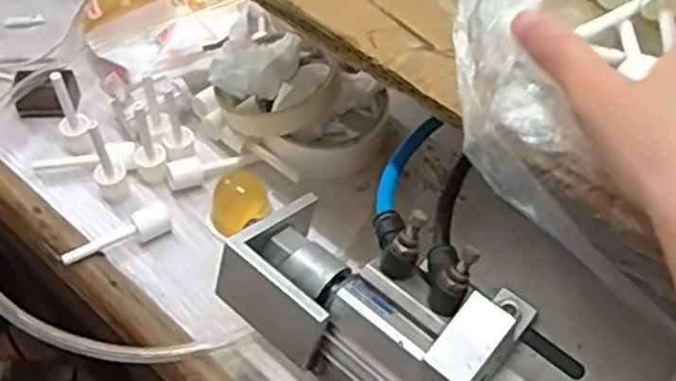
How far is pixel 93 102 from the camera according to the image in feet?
1.70

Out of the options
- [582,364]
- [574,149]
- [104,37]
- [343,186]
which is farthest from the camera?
[104,37]

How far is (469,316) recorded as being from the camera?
0.956 feet

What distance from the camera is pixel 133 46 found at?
20.39 inches

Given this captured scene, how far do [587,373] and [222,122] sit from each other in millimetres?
273

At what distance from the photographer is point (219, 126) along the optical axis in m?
0.48

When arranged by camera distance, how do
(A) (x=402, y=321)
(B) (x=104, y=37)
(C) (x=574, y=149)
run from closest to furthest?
(C) (x=574, y=149)
(A) (x=402, y=321)
(B) (x=104, y=37)

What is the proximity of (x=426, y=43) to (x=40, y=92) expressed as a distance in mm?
282

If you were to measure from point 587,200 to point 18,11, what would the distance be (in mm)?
483

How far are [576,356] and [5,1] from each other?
50.8 centimetres

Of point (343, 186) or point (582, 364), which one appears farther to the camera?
point (343, 186)

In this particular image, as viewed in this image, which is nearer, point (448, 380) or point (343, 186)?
point (448, 380)

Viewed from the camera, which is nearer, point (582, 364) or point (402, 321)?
point (402, 321)

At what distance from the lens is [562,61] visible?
0.899ft

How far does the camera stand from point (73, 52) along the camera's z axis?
519 mm

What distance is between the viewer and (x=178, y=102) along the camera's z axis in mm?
491

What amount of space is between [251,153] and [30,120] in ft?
0.53

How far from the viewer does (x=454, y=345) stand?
28.8 cm

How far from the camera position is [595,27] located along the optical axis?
32.2 cm

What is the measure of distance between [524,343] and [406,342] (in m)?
0.08

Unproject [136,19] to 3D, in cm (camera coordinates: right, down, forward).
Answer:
(-14.5, -12.3, 51.5)

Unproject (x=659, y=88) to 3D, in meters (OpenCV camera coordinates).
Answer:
(0.109, -0.035, 0.243)

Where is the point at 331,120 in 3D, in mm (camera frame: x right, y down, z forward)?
(-4, -48, 499)
